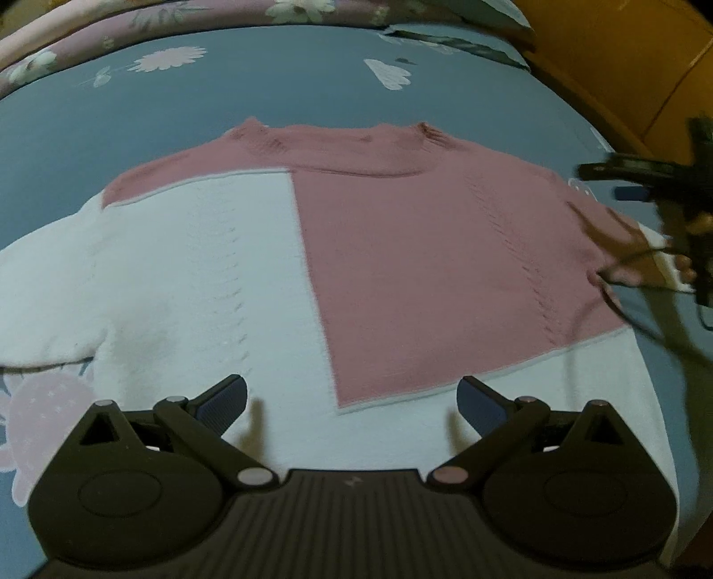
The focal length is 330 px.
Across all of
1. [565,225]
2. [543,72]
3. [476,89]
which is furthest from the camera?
[543,72]

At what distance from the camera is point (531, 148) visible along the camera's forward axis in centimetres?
39.1

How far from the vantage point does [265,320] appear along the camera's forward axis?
0.197m

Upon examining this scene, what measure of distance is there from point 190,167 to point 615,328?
413mm

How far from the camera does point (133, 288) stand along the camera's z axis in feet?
0.625

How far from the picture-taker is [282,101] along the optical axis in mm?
343

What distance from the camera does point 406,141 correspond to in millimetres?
319

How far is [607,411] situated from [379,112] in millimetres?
386

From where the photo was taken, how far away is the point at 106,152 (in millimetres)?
266

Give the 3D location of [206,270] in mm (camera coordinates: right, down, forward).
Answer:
(-97, -22, 208)

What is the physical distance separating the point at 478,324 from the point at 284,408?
0.454 feet

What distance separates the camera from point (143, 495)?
0.049 metres

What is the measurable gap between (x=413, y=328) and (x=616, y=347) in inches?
7.80

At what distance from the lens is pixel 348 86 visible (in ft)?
1.268

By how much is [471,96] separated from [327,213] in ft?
1.307

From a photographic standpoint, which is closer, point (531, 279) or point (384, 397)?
point (384, 397)

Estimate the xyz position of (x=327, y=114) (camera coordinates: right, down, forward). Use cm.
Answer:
(-2.8, -21.3, 33.6)

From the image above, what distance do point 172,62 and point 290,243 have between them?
0.489 m

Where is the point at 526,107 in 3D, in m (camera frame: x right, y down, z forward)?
(0.330, -0.369, 0.489)

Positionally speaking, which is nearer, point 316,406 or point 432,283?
point 316,406

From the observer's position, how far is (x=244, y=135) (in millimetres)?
280

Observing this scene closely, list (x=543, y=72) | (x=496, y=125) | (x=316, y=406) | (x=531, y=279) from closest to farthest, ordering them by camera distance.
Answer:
1. (x=316, y=406)
2. (x=531, y=279)
3. (x=496, y=125)
4. (x=543, y=72)
